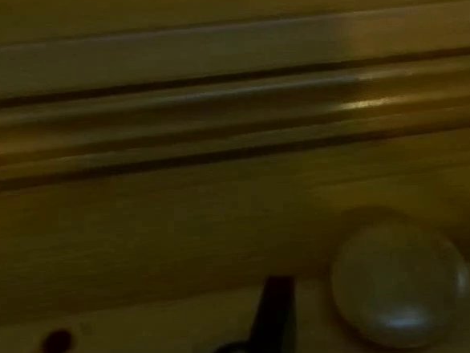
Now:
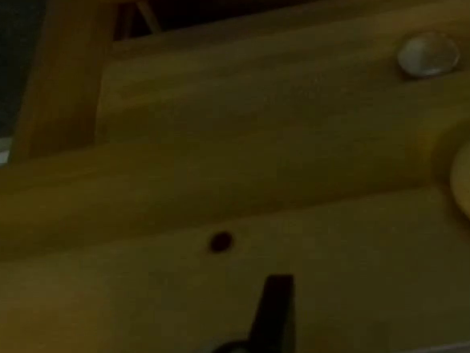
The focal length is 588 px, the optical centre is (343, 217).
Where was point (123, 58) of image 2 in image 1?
out of view
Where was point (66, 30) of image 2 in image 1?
out of view
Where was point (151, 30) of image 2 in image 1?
out of view
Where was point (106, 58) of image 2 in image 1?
out of view
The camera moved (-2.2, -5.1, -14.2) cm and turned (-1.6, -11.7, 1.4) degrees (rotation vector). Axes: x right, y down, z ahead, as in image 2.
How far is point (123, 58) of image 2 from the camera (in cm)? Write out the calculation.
Same point in image 1: out of view, so can't triangulate
Estimated depth ≈ 50.1 cm
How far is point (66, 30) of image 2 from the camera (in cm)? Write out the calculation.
Same point in image 1: out of view, so can't triangulate
Estimated depth ≈ 53.4 cm
